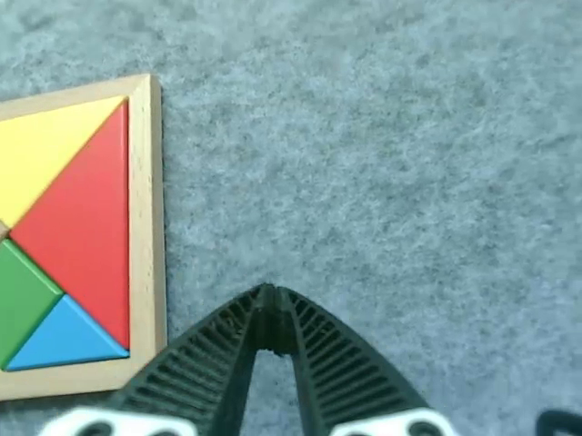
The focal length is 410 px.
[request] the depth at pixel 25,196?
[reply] Around 6.3in.
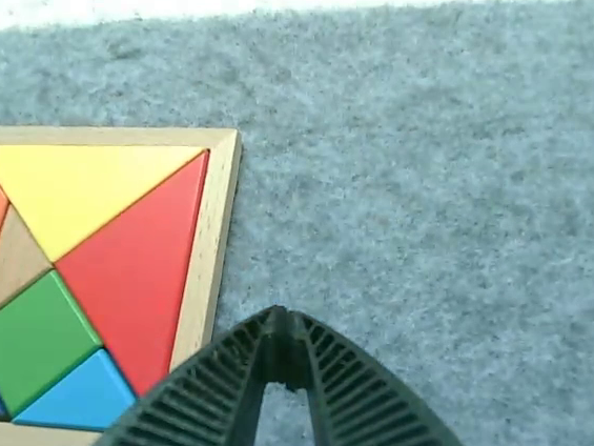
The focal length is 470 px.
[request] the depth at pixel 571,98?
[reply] Around 7.1in.
